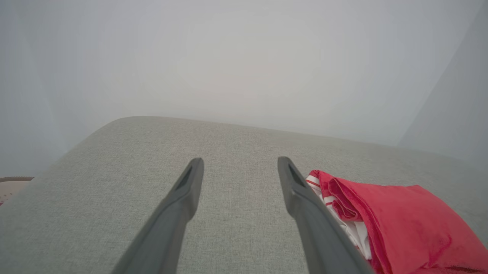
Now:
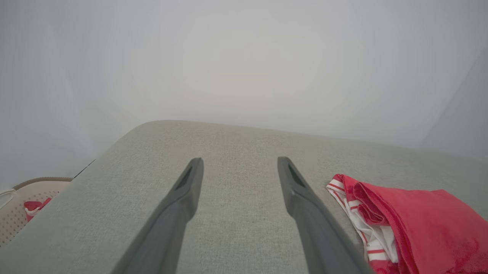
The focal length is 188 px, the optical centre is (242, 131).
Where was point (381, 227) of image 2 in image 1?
[355, 223]
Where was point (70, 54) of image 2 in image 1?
[40, 46]
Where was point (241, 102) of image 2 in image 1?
[222, 99]
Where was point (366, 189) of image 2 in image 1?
[340, 185]
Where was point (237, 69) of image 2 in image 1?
[218, 65]
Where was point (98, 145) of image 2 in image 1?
[72, 143]
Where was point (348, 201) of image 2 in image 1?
[323, 197]
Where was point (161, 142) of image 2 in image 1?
[133, 138]
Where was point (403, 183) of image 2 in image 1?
[379, 179]
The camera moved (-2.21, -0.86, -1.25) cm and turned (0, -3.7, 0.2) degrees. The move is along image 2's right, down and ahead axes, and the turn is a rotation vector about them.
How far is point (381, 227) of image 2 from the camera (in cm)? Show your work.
Same point in image 1: (355, 223)
Lens distortion: small
With the camera's turn undone = (355, 223) rotated by (0, 3.7, -0.2) degrees = (373, 226)
Shift in x = 373 - 381 = -8 px, too small to triangulate
Depth ≈ 23.0 cm
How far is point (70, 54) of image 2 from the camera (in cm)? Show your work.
Same point in image 1: (40, 46)
Lens distortion: too large to triangulate
Depth ≈ 60.8 cm
